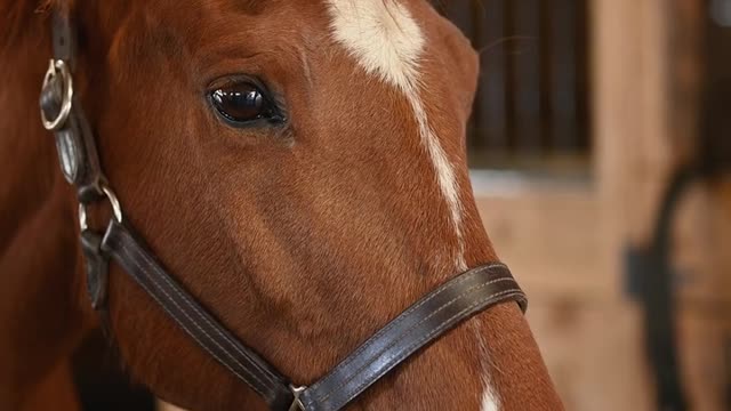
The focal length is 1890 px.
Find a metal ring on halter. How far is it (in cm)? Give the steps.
Position in the image: (66, 94)
Opposite edges: (56, 130), (61, 59)
Size in pixels = sqrt((61 - 56)**2 + (130 - 59)**2) = 71 px
Real size ~ 4.8 cm
Distance from the camera = focal length * real size / size in pixels = 1890 * 4.8 / 71 = 127.8 cm
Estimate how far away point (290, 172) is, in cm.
119.9
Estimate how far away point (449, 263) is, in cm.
117.0
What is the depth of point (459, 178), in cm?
119.8
